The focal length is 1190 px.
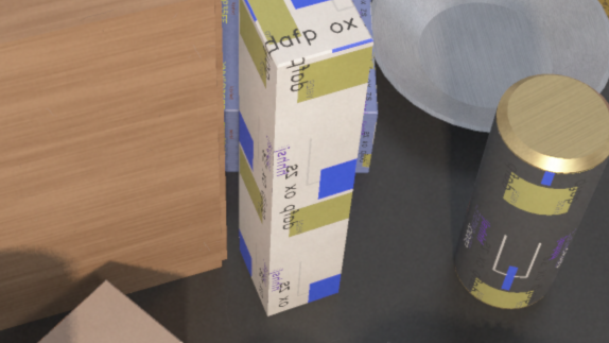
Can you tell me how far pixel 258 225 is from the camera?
0.56m

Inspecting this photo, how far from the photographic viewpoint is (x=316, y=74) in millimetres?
450

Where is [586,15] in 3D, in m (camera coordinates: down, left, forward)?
(-0.092, -0.166, 0.701)

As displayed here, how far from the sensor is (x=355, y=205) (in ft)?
2.11

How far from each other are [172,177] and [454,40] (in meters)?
0.24

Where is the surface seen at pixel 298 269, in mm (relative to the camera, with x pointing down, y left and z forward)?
(47, 3, 575)

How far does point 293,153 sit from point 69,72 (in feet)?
0.32

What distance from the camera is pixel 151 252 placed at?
0.58m

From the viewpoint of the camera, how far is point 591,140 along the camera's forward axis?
0.51m

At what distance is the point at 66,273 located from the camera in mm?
572

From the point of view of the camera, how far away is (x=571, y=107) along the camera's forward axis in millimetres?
517

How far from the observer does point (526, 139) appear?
507 mm

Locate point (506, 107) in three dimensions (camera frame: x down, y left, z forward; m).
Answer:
(-0.028, -0.088, 0.516)

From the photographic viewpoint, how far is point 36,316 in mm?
596
